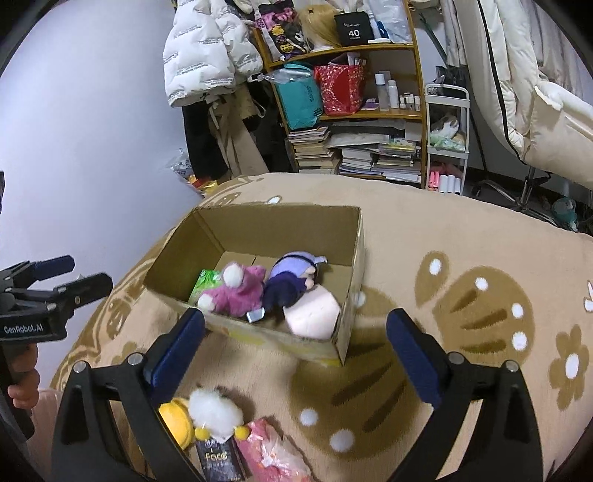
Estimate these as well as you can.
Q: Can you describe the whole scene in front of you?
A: An open cardboard box holding a few soft toys sits on a beige blanket with brown patterns, and a white fluffy toy, a black packet and a pink item lie in front of it. My gripper's jaws are at the lower edge of the view, and part of another gripper held by a hand shows on the left. Behind are a crowded wooden shelf, hanging clothes including a white puffer jacket, and a small white rack.
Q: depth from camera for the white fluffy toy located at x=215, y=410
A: 17.0 centimeters.
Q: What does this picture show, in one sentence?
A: It shows an open cardboard box of soft toys on a patterned beige blanket, with a few more items in front of it and a full shelf in the background.
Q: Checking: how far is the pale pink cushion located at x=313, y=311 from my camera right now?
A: 20.3 centimeters.
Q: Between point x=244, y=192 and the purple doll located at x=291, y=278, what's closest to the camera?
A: The purple doll located at x=291, y=278.
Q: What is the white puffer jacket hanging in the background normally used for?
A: Keeping a person warm
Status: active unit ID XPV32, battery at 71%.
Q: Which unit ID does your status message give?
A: XPV32
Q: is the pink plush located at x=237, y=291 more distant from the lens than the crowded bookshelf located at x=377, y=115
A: No.
